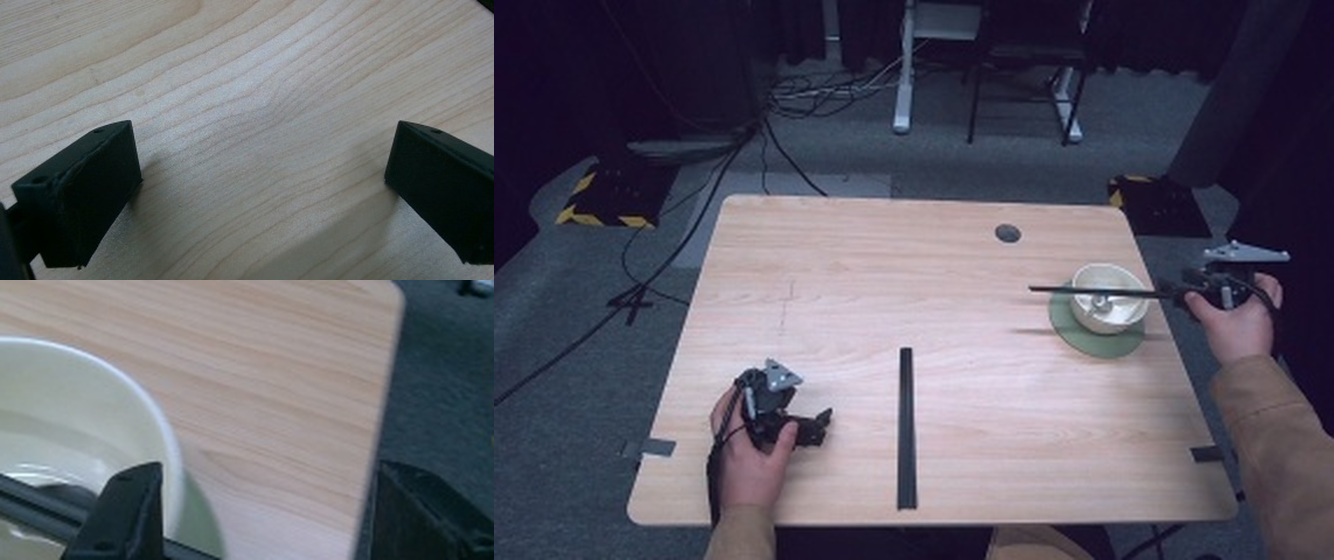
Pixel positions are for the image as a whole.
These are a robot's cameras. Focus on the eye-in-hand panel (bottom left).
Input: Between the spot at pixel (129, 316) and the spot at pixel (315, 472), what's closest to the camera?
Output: spot at pixel (315, 472)
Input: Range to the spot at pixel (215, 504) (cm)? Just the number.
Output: 23.0
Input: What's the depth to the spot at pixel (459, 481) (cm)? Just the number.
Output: 110.6
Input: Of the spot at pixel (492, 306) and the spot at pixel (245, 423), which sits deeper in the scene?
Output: spot at pixel (492, 306)
